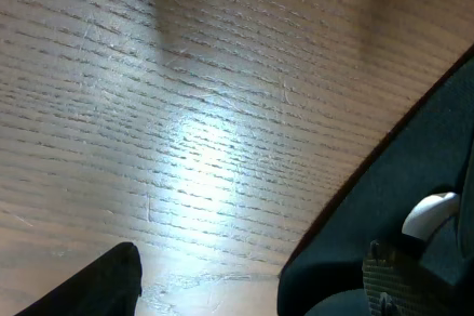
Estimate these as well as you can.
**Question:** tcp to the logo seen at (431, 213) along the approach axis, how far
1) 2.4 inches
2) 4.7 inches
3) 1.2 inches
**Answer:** 1)

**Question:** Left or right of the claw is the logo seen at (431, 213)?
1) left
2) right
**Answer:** 2)

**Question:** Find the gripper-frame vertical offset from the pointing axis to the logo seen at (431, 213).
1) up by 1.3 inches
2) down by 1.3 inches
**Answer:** 2)

